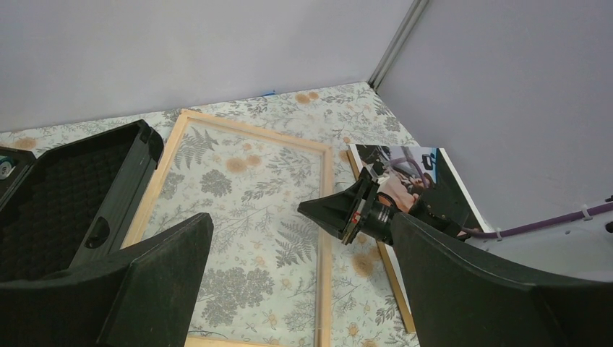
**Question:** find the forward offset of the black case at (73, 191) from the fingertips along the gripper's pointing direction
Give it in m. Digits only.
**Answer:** 0.164

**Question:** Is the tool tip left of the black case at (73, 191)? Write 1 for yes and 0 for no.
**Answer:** 0

